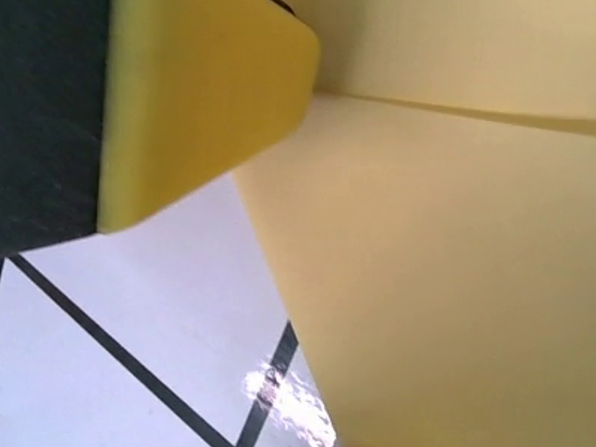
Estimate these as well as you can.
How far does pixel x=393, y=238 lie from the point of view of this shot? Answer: 9.8 centimetres from the camera.
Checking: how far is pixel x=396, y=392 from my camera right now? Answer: Its depth is about 9.6 centimetres.
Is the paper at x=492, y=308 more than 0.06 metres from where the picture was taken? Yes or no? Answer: yes
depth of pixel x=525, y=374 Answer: I'd say 8.6 centimetres.
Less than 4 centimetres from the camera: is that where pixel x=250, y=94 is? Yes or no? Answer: no
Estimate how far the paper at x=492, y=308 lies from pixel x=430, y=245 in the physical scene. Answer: Approximately 1.3 centimetres.
